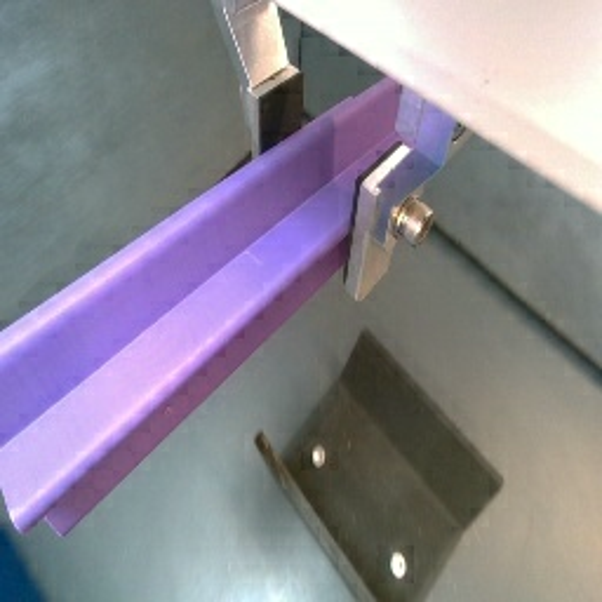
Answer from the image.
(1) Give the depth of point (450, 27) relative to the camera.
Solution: 65 mm.
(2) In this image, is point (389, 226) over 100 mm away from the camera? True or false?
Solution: True.
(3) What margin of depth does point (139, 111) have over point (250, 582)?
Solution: 90 mm.
